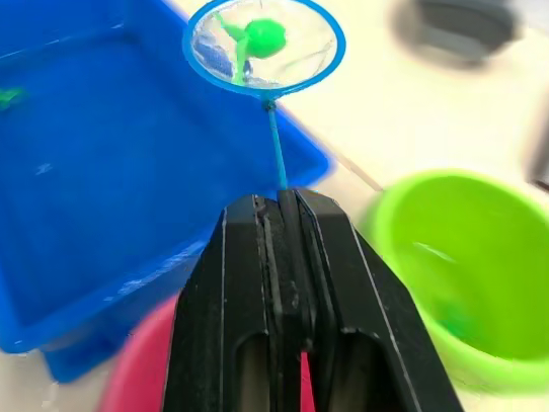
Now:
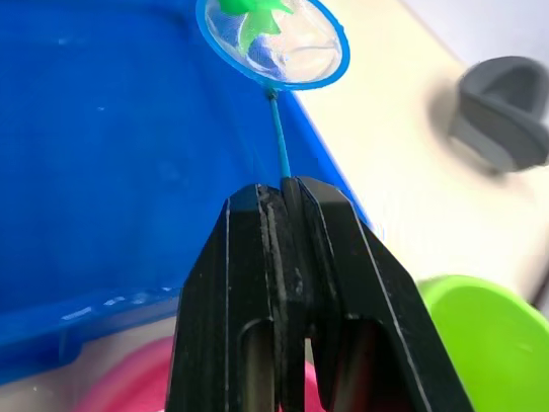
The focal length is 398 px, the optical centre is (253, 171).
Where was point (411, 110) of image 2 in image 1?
[377, 34]
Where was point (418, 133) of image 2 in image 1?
[390, 53]
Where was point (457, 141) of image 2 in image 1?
[427, 47]
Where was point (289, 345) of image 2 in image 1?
on the gripper
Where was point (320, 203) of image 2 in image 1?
on the gripper
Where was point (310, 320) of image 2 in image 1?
on the gripper
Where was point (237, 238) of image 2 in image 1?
on the gripper
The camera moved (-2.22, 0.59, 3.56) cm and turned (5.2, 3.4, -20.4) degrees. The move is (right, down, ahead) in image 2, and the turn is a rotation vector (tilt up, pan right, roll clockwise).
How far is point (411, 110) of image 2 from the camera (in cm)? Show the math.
Match in image 1: (377, 34)
Lens distortion: small
Corrected for the turn = (377, 34) rotated by (-5.2, -3.4, 20.4) degrees = (382, 120)
Disparity in x = 382 - 411 = -29 px
Pixels from centre = 382 - 253 = 129 px
Depth = (focal length * move right - pixels from centre * move ahead) / disparity = (398 * (-2.22) - 129 * 3.56) / (-29) = (-883.56 - 459.24) / (-29) = -1342.8 / (-29) = 46.3 cm
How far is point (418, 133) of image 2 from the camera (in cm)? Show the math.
Match in image 1: (390, 53)
Lens distortion: small
Corrected for the turn = (390, 53) rotated by (-5.2, -3.4, 20.4) degrees = (387, 141)
Disparity in x = 387 - 418 = -31 px
Pixels from centre = 387 - 253 = 134 px
Depth = (focal length * move right - pixels from centre * move ahead) / disparity = (398 * (-2.22) - 134 * 3.56) / (-31) = (-883.56 - 477.04) / (-31) = -1360.6 / (-31) = 43.9 cm
